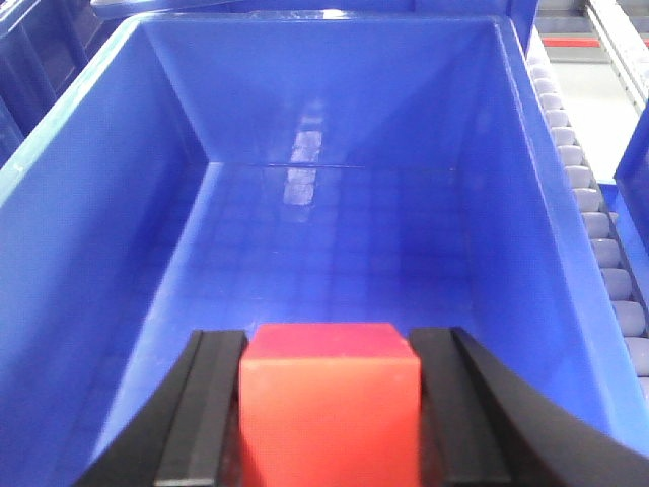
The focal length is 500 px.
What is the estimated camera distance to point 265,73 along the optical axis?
499mm

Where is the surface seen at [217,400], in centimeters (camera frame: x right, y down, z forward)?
(-1.9, 3.0, 8.7)

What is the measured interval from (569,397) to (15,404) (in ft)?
1.067

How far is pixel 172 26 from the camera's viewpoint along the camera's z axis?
0.477 meters

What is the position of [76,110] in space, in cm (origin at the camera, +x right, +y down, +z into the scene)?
(-18.7, -8.7, 37.8)

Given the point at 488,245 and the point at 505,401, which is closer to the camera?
the point at 505,401

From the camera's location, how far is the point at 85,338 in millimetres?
394

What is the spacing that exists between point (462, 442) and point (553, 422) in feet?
0.044

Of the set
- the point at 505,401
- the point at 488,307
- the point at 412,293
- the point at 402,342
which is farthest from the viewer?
the point at 412,293

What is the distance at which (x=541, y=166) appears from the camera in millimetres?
307

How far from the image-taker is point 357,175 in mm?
560

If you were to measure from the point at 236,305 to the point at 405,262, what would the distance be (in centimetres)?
16.1

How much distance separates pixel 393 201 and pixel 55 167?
316 mm

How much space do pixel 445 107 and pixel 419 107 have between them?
26 mm

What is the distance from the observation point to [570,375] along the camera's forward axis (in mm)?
241

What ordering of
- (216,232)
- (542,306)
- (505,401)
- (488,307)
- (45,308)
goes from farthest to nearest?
1. (216,232)
2. (488,307)
3. (45,308)
4. (542,306)
5. (505,401)

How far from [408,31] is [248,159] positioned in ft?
0.739

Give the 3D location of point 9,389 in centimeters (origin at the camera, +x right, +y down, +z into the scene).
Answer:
(-19.7, 10.2, 31.4)

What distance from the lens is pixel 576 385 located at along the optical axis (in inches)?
9.22

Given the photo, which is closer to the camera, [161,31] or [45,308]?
[45,308]

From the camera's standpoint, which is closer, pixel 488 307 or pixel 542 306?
pixel 542 306

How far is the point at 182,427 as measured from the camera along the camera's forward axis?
0.081 m

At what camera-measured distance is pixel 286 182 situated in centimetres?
55.8
